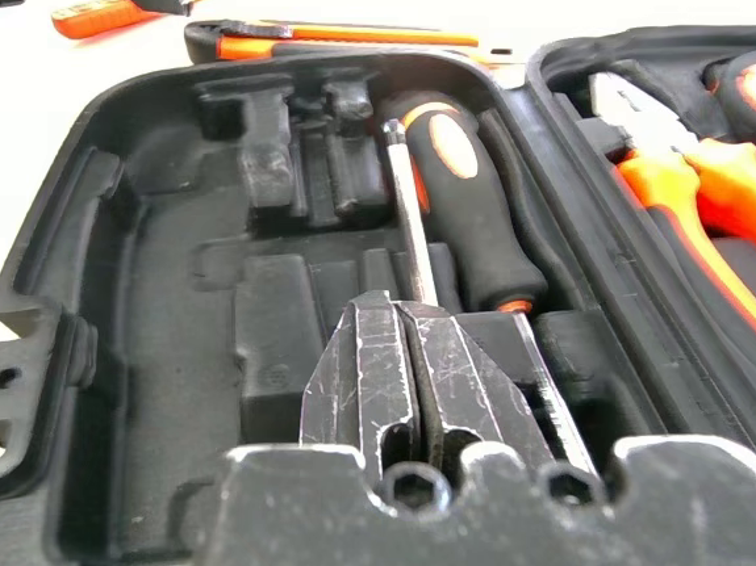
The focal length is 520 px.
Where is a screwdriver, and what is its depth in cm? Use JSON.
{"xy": [458, 181], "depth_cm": 14.8}
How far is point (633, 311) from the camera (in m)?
0.12
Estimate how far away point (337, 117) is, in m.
0.18
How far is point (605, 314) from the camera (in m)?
0.12
